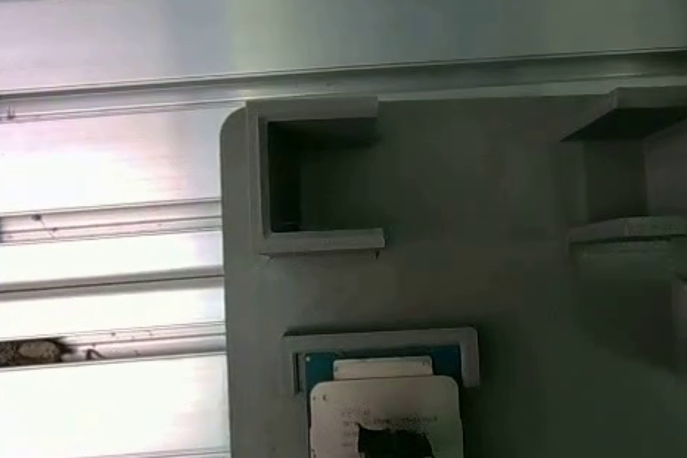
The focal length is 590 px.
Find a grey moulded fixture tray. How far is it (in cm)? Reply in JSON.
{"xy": [664, 158], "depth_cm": 17.4}
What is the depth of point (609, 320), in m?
0.183
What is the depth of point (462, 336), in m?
0.171
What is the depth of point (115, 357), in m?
0.187
